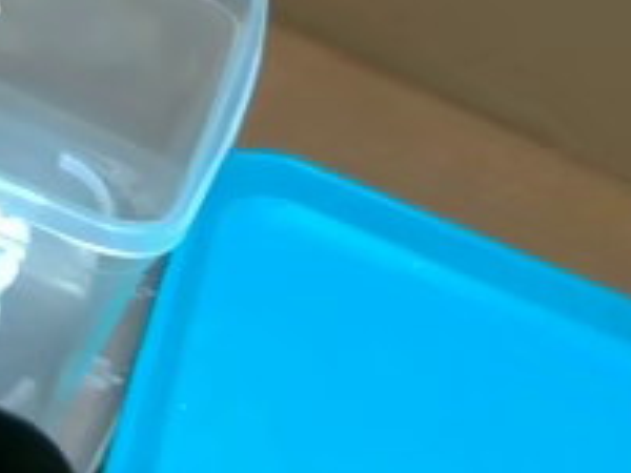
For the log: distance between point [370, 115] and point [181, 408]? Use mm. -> 277
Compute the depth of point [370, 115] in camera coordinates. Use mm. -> 573
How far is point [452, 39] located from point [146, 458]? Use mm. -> 379
